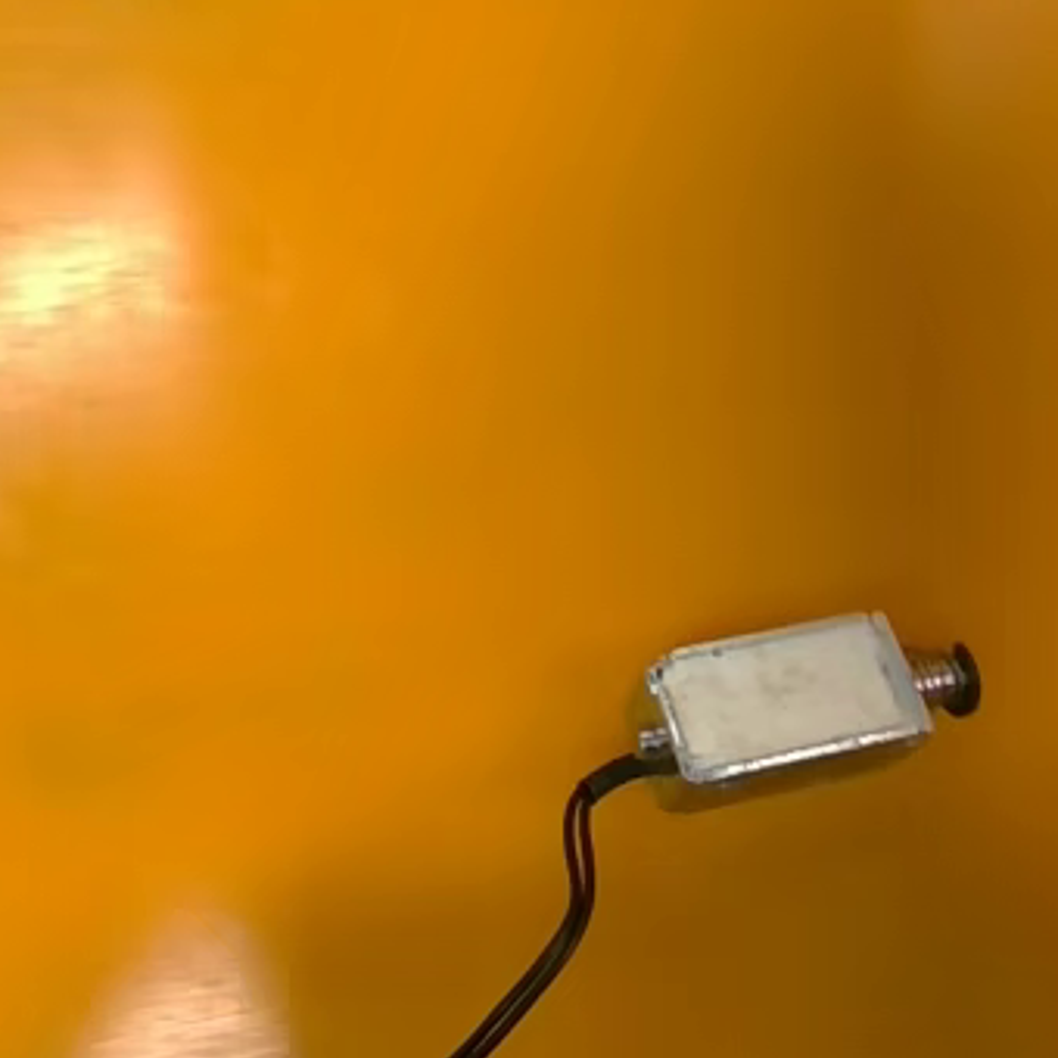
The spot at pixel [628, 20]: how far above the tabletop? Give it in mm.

0 millimeters

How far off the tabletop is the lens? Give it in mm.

102 millimeters

